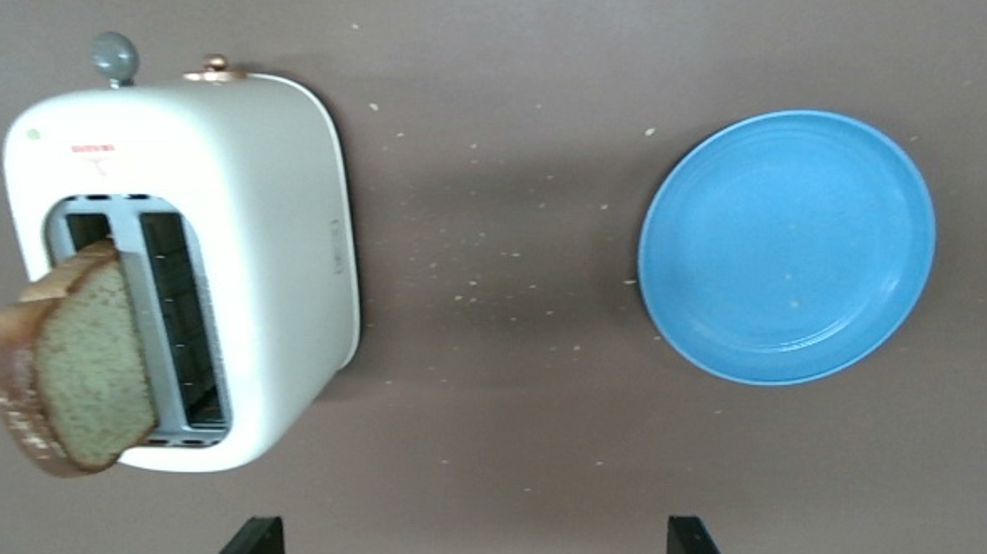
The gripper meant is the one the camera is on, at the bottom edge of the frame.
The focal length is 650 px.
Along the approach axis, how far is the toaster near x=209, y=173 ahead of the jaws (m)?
0.167
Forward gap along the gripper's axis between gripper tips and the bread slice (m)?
0.145
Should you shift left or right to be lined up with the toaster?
left
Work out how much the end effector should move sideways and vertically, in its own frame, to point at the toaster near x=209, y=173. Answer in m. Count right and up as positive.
-0.144, 0.104
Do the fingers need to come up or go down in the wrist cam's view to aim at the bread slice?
up
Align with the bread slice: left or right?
left
